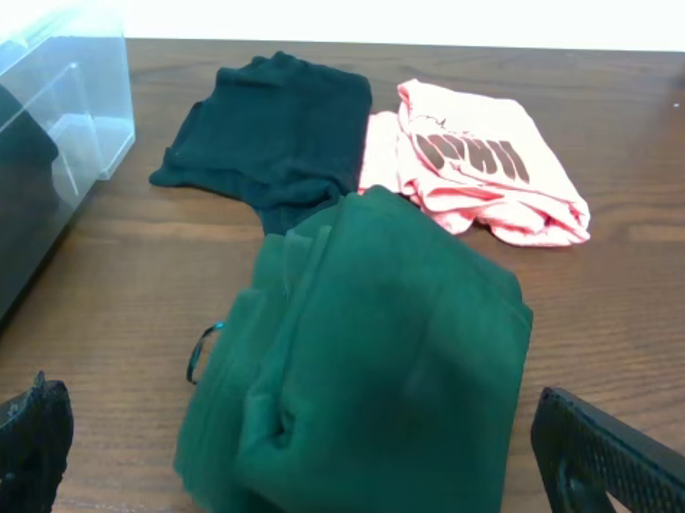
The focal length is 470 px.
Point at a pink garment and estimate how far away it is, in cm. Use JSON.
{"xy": [457, 153], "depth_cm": 32.3}
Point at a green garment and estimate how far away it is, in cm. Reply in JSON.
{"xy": [349, 418], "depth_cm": 17.0}
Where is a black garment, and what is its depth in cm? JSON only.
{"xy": [266, 150], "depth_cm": 36.3}
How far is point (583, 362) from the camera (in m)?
0.263
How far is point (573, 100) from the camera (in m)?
0.485
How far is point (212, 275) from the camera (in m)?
0.297
